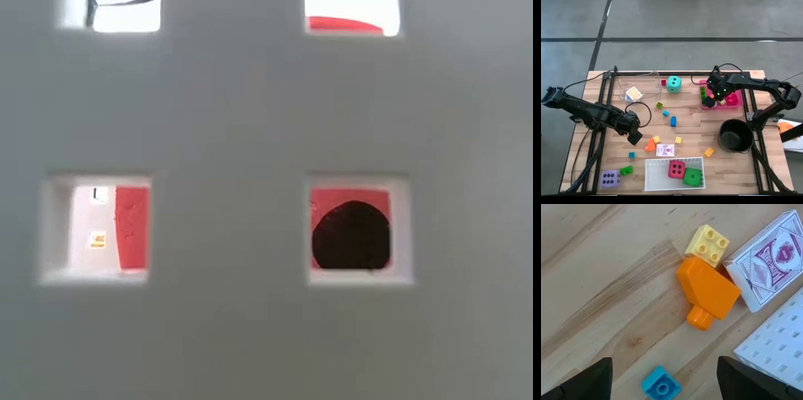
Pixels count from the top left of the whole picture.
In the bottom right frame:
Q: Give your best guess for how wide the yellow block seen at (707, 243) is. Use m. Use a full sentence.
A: The breadth of the yellow block seen at (707, 243) is about 0.035 m.
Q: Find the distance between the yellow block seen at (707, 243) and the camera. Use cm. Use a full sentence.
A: In this image, the depth of the yellow block seen at (707, 243) is roughly 22.7 cm.
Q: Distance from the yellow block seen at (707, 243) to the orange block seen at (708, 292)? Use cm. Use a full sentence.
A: The orange block seen at (708, 292) and the yellow block seen at (707, 243) sit about 4.9 cm from each other.
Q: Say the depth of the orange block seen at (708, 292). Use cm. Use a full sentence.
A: The camera is separated from the orange block seen at (708, 292) by 22.7 cm.
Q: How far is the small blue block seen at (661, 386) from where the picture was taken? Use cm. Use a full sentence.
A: Relative to the camera, the small blue block seen at (661, 386) sits at a depth of 25.3 cm.
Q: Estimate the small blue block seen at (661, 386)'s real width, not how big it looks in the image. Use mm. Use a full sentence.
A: From the image, the width of the small blue block seen at (661, 386) is estimated at 38 mm.
